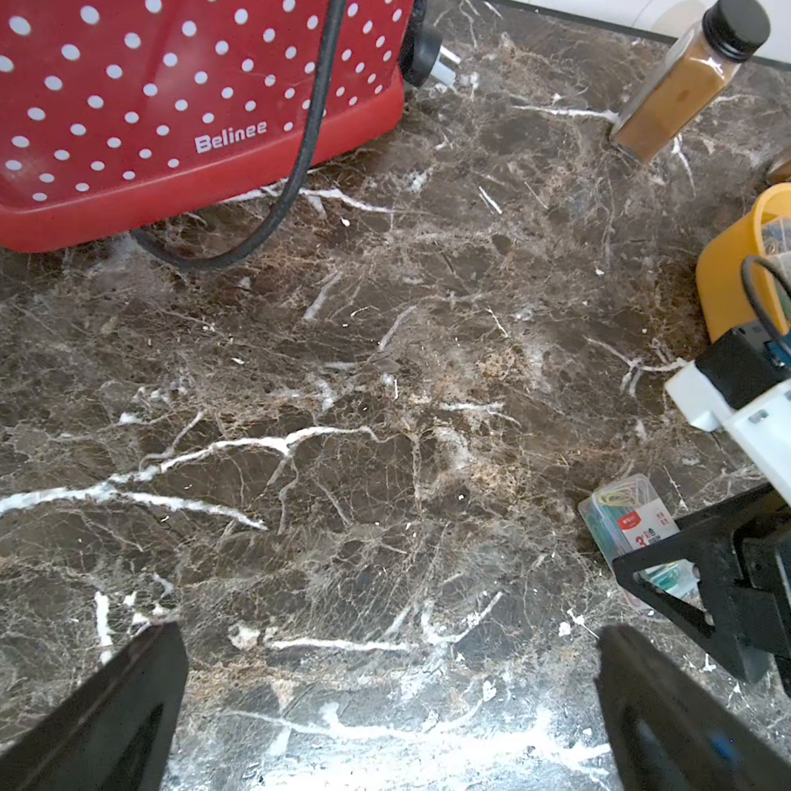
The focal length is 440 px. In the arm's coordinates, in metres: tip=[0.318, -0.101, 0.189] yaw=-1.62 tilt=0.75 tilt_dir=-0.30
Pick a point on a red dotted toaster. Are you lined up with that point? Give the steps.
Red dotted toaster: pixel (106, 113)
Going straight down, the gripper lands at: (322, 563)
Gap right in the image ≈ -0.113 m
Gap up in the image ≈ 0.195 m
Image right, in the arm's axes = (cos(yaw), sin(yaw)) = (cos(-1.62), sin(-1.62)) = (-0.049, -0.999)
Image up, in the arm's axes = (-sin(yaw), cos(yaw)) = (0.999, -0.049)
Move = gap right × image right + gap up × image up = -0.113 × (-0.049, -0.999) + 0.195 × (0.999, -0.049) = (0.200, 0.103) m
New position = tip + move = (0.318, -0.101) + (0.200, 0.103) = (0.518, 0.002) m
Length of the move = √(0.200² + 0.103²) = 0.225 m
Lined up (within 0.02 m)? 0.225 ≥ 0.02, so no
